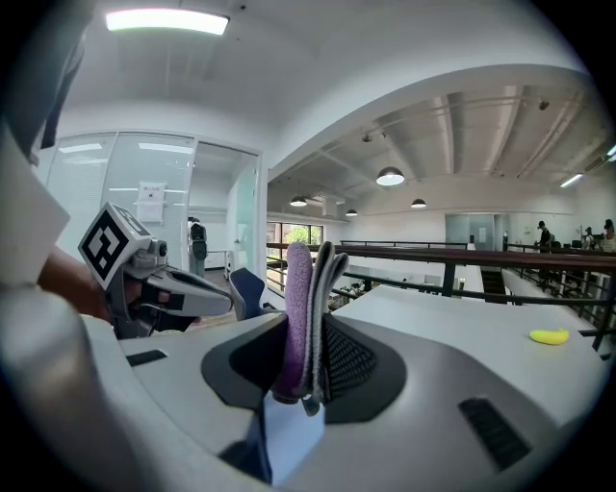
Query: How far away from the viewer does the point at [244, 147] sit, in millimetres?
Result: 1872 millimetres
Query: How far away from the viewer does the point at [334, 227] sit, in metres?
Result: 7.678 metres
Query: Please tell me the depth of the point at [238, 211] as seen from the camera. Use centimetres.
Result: 265.9 centimetres
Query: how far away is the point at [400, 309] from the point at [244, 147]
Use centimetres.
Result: 258.5 centimetres
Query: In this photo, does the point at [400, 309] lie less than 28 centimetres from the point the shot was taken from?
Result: No
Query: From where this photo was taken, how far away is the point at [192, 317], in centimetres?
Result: 13.9 centimetres
